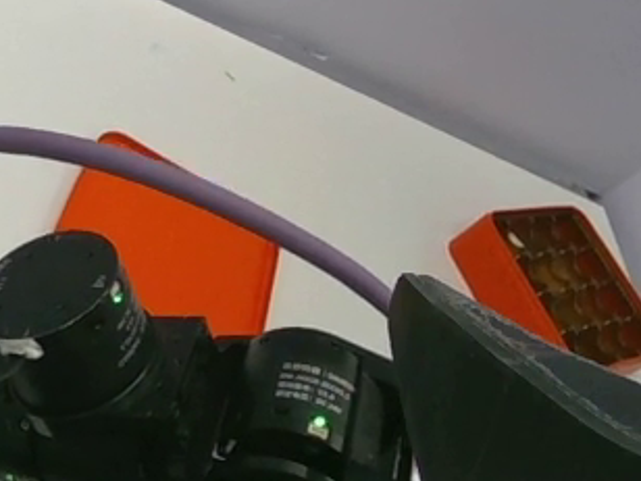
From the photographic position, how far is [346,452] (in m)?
0.32

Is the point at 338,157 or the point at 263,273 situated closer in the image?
the point at 263,273

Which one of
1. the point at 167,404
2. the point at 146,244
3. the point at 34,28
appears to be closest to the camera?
the point at 167,404

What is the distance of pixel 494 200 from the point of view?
1.09 m

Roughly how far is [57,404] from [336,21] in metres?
0.75

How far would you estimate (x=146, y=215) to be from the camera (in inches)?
28.87

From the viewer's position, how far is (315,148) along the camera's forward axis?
93.1 centimetres

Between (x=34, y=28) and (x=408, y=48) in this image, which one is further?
(x=408, y=48)

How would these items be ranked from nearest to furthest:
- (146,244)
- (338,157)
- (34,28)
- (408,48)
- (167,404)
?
(167,404) < (146,244) < (34,28) < (338,157) < (408,48)

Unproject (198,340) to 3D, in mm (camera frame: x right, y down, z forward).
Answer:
(-48, 39, 350)

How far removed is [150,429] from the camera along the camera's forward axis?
32.5 cm

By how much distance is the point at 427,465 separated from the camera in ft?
0.45

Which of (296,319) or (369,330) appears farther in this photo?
(369,330)

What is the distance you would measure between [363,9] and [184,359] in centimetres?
71.2

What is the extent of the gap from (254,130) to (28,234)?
30.0cm

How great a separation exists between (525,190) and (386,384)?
83.8cm

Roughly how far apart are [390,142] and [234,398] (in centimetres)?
71.1

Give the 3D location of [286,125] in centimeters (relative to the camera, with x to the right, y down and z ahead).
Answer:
(-3.8, -11.7, 92.3)

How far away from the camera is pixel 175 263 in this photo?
72.5 centimetres

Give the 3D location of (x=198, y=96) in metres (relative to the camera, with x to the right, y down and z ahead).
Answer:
(-0.119, -0.139, 0.862)

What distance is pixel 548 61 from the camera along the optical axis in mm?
1076

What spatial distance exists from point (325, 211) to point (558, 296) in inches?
10.13

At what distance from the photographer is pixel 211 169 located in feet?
2.68
